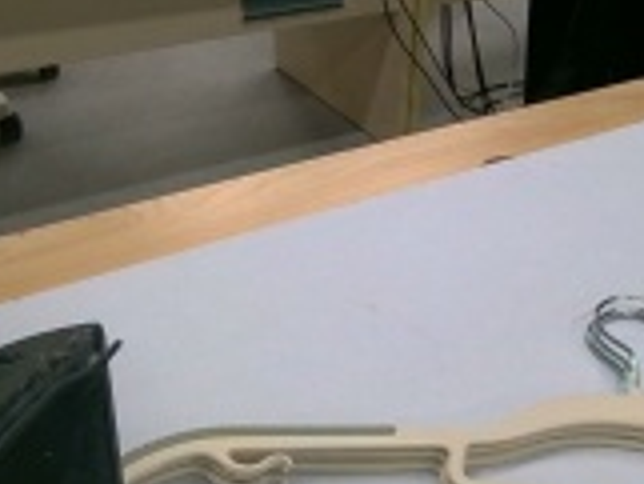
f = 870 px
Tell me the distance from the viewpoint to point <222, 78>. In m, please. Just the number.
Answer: 2.26
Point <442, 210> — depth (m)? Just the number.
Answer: 0.53
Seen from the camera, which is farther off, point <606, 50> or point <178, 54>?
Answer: point <178, 54>
